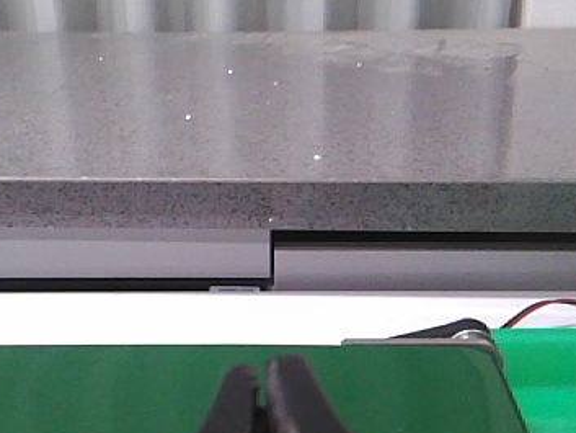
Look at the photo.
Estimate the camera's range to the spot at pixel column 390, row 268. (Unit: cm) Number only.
60.0
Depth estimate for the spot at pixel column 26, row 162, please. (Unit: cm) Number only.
58.4
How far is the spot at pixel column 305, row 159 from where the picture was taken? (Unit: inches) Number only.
23.4
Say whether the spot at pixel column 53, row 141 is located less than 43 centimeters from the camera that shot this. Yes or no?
no
